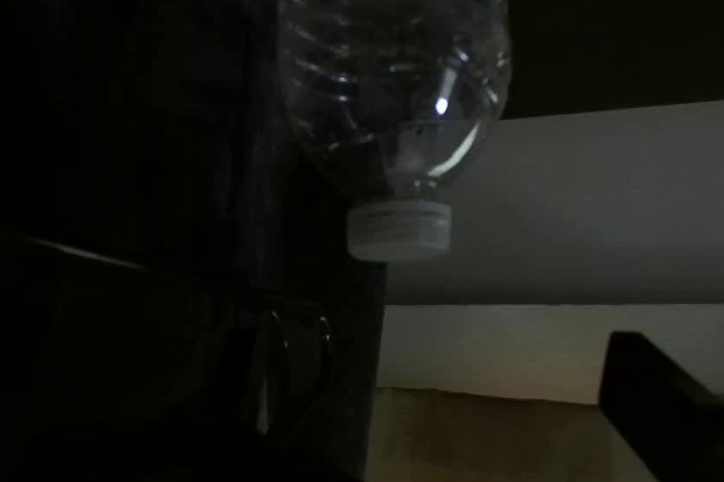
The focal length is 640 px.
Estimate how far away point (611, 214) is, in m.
0.76
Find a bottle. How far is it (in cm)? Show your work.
Position in the image: (397, 75)
Edge pixels: (285, 112), (502, 112)
Size in the image = 502 − 285 = 217 px
Actual size ≈ 5.7 cm
Distance = focal length × actual size ÷ size in the image = 640 × 5.7 ÷ 217 = 16.8 cm
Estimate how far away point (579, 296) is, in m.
0.76
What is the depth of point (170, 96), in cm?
22.6
